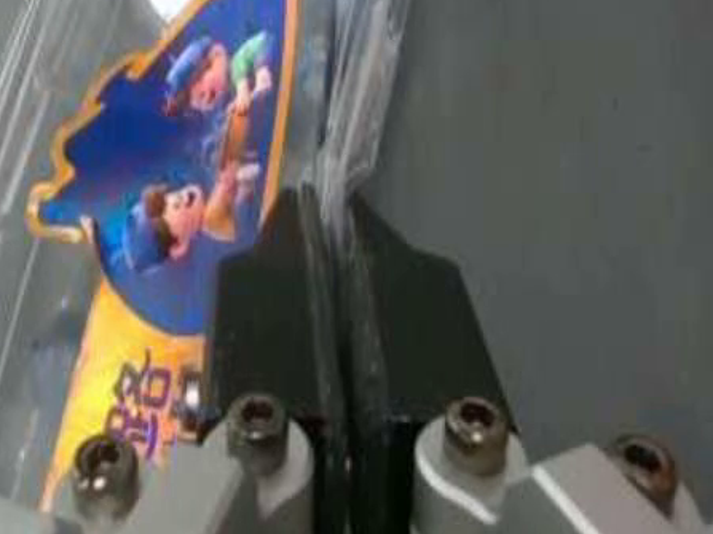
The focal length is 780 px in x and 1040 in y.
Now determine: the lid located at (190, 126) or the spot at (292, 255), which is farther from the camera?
the lid located at (190, 126)

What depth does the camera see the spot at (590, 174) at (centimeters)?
14.2 centimeters

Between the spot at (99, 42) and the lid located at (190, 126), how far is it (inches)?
2.7 inches

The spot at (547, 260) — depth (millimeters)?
138 millimeters

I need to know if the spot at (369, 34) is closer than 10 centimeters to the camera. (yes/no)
no

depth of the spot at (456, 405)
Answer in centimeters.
9.5 centimeters

